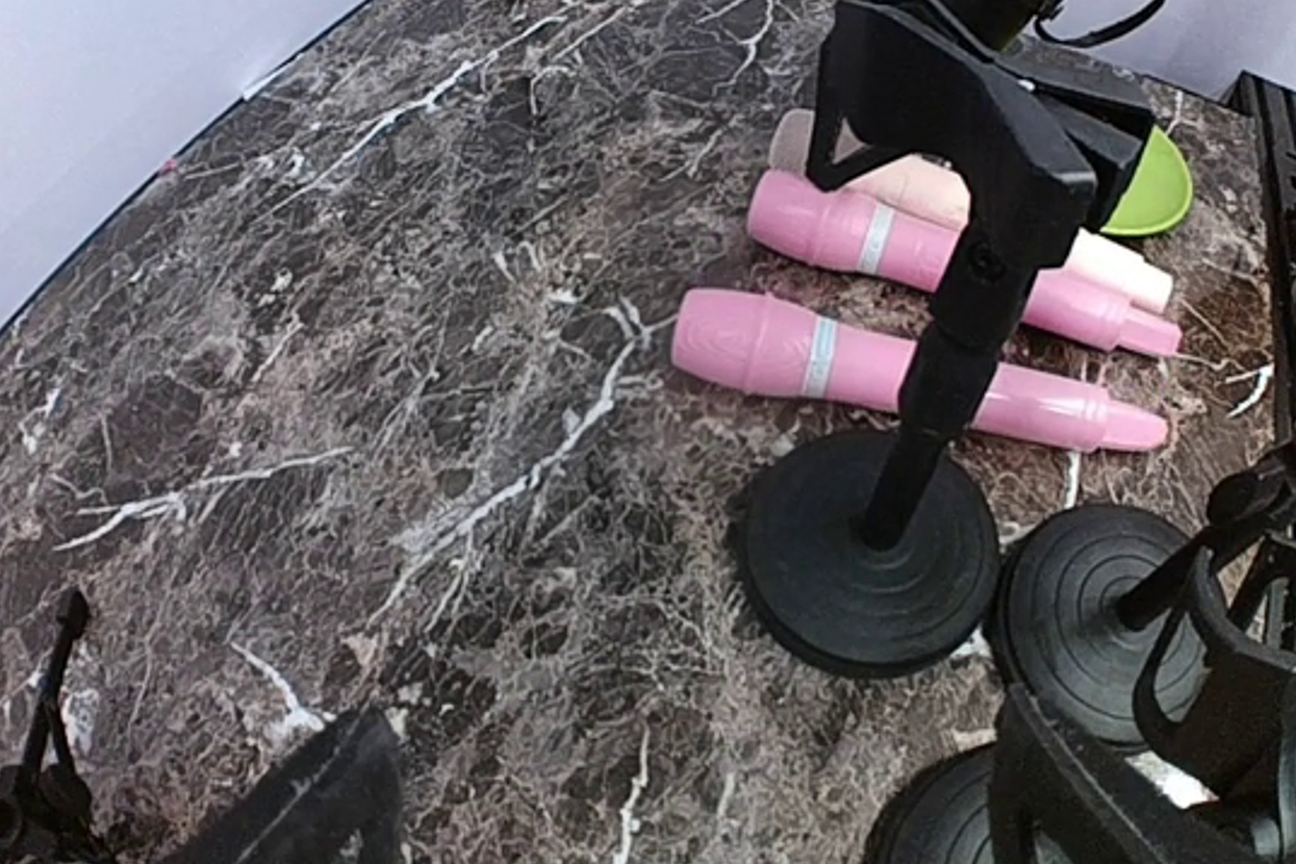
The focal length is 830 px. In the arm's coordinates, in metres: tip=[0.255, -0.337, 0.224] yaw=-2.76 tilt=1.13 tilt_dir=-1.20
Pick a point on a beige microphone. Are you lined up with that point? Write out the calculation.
Beige microphone: pixel (915, 187)
Where the gripper would land if it went straight down: (690, 857)
Error right in the image ≈ 0.123 m
Error up in the image ≈ 0.307 m
Image right, in the arm's axes = (cos(yaw), sin(yaw)) = (cos(-2.76), sin(-2.76)) = (-0.928, -0.372)
Image up, in the arm's axes = (-sin(yaw), cos(yaw)) = (0.372, -0.928)
Move = error right · image right + error up · image up = 0.123 · (-0.928, -0.372) + 0.307 · (0.372, -0.928) = (0.000, -0.331) m
Target = tip + move = (0.255, -0.337) + (0.000, -0.331) = (0.255, -0.668) m
Distance to move = √(0.000² + (-0.331)²) = 0.331 m
Lined up (within 0.02 m)? 0.331 ≥ 0.02, so no
